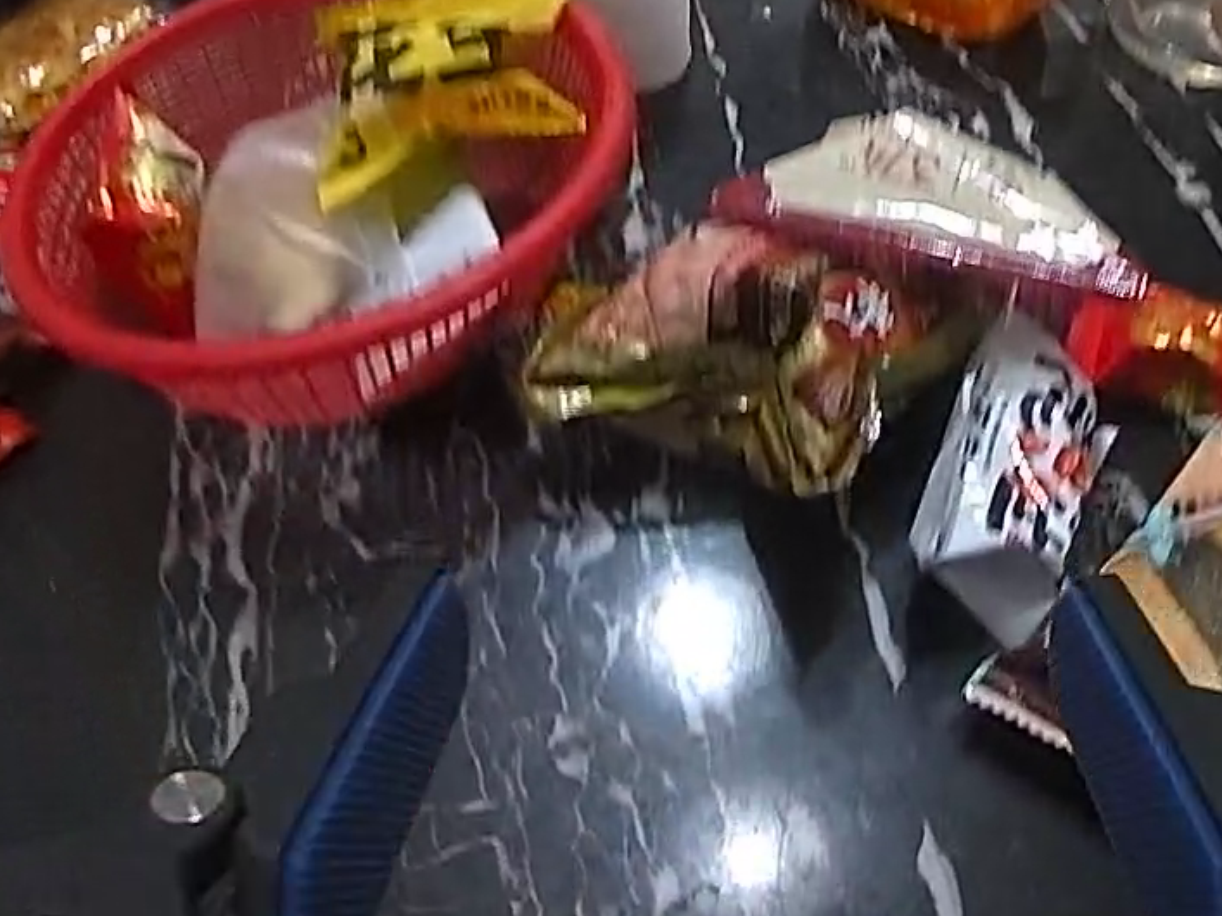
To find the black-white pack @ column 1005, row 470 in the image after spotting the green-gold pack @ column 704, row 367, should I look left or right?
Answer: right
If the red pack @ column 1205, row 353 were moved slightly leftward in the frame, would it get farther from the white-red triangular pack @ column 925, row 206 in the image?
Answer: no
From the camera's view, is the claim 'the white-red triangular pack @ column 925, row 206 is not left of the red pack @ column 1205, row 353' mistaken?
Answer: yes
